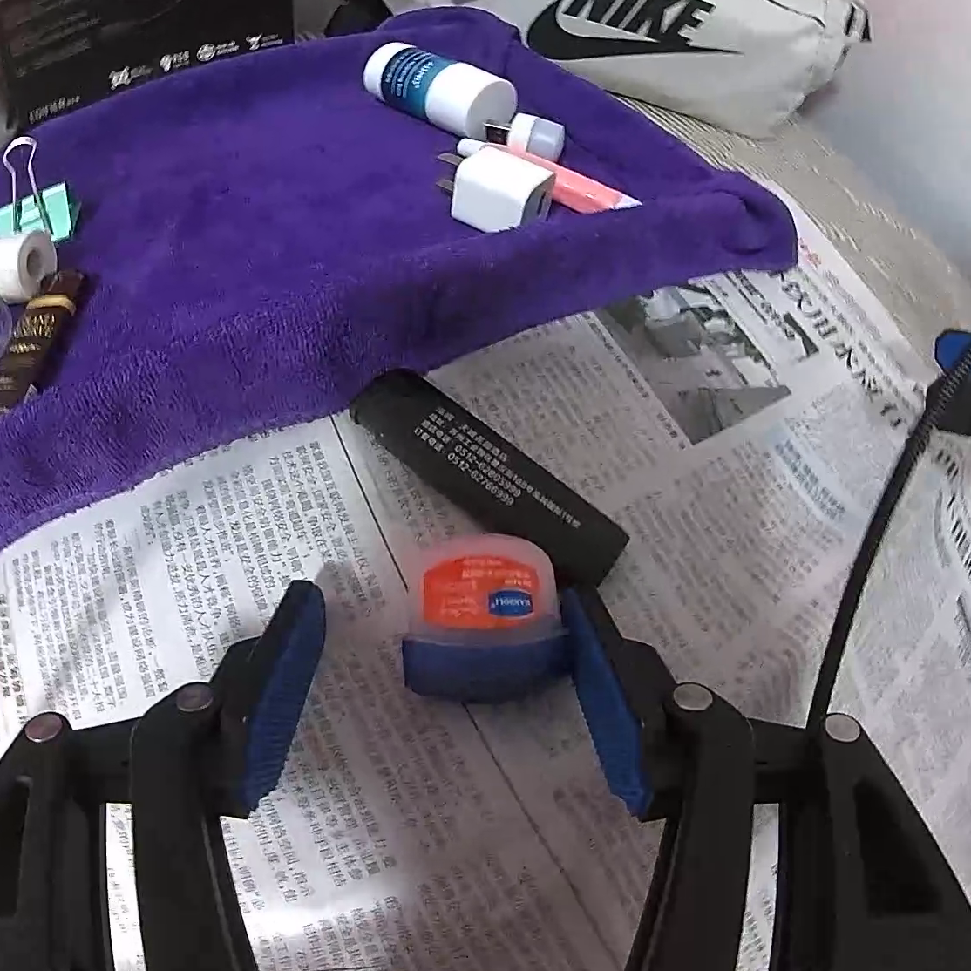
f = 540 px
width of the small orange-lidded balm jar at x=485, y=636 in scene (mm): 31
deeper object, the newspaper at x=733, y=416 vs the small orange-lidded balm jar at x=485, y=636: newspaper
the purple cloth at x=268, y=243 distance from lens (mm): 179
